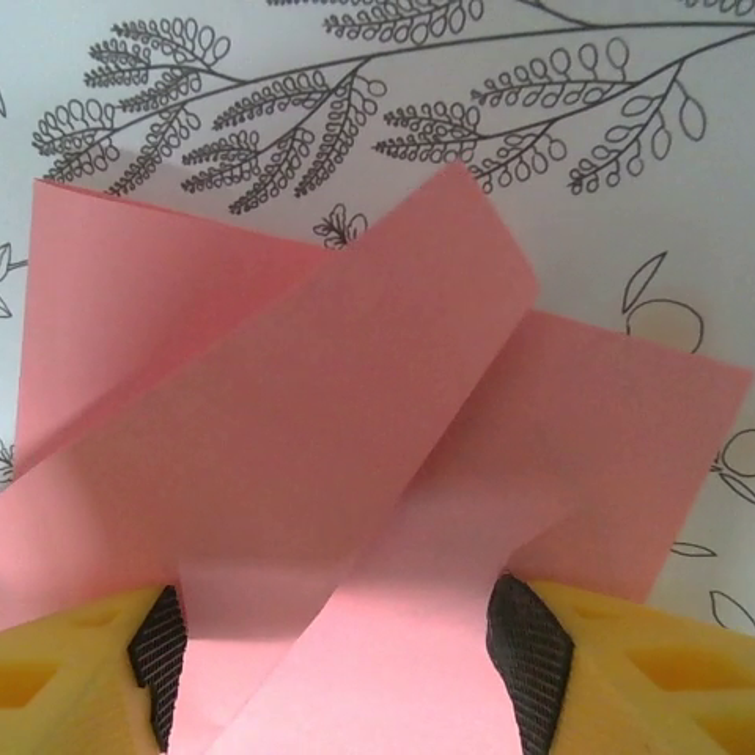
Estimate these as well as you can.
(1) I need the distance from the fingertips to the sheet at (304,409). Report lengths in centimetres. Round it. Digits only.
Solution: 3
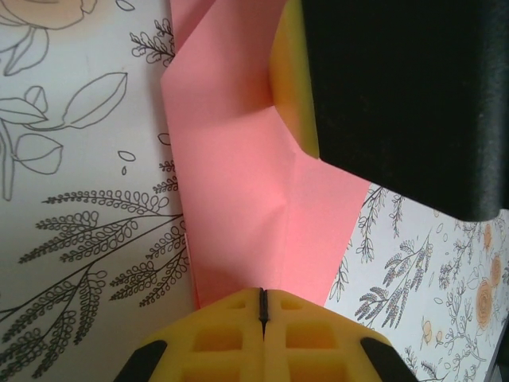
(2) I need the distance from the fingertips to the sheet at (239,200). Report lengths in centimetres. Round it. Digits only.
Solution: 3
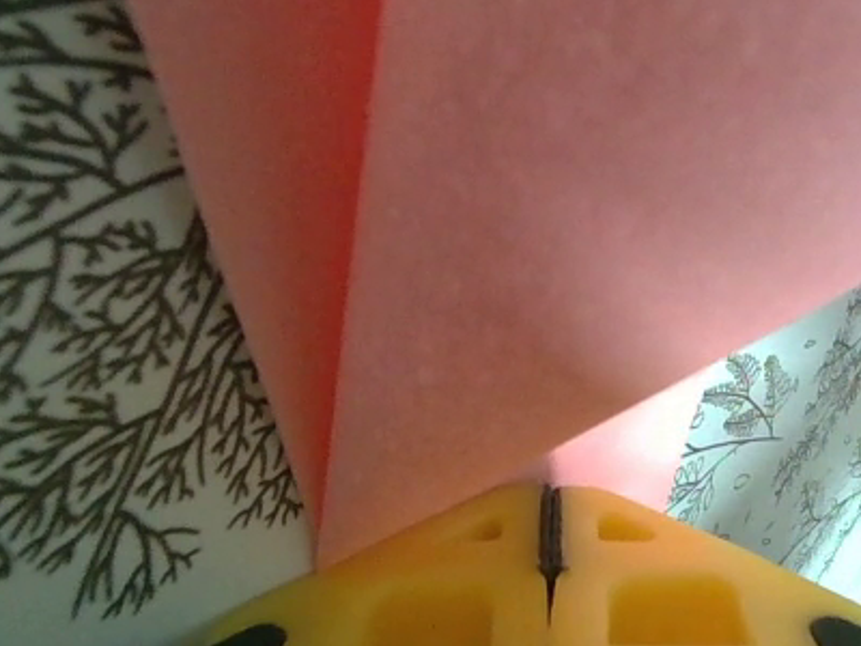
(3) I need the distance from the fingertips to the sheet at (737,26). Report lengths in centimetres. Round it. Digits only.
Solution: 6
